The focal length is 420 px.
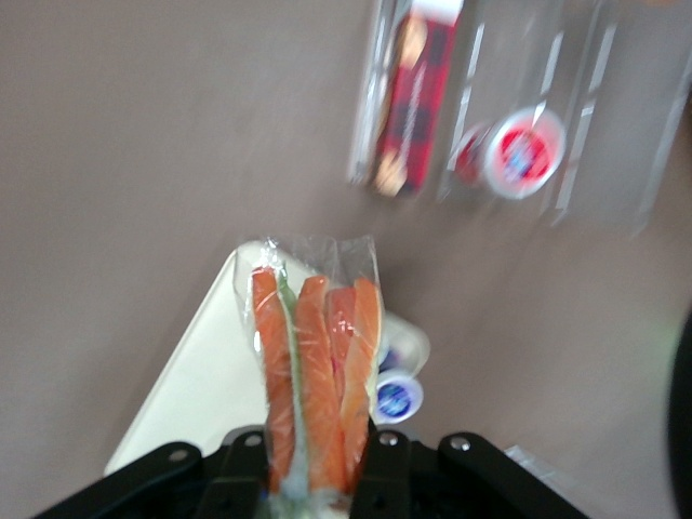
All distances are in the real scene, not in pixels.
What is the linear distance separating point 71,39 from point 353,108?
289 millimetres

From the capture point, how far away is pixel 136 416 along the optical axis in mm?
509

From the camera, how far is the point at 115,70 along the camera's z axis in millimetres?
421

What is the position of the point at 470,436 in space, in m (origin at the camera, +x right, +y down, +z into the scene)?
(0.031, 0.046, 0.108)

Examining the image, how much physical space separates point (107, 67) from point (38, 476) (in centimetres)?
49.9

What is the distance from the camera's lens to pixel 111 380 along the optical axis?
1.630 feet

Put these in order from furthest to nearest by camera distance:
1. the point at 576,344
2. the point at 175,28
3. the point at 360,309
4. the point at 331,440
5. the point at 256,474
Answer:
the point at 576,344
the point at 175,28
the point at 360,309
the point at 331,440
the point at 256,474

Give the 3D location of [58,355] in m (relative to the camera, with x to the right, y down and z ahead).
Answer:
(-0.343, 0.112, 0.485)

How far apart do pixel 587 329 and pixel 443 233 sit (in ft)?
0.767

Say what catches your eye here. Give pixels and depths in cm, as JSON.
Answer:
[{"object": "sandwich", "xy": [313, 368], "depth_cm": 14.0}, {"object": "tray", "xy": [200, 389], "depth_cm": 50.5}]

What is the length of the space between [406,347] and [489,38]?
1.182 feet

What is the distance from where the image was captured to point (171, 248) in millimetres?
466

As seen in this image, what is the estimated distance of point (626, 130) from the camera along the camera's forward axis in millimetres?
475

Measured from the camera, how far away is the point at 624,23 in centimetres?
44.7

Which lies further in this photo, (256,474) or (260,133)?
(260,133)

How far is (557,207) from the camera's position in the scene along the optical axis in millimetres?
490

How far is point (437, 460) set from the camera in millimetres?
104

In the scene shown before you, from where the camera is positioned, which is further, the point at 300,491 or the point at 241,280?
the point at 241,280
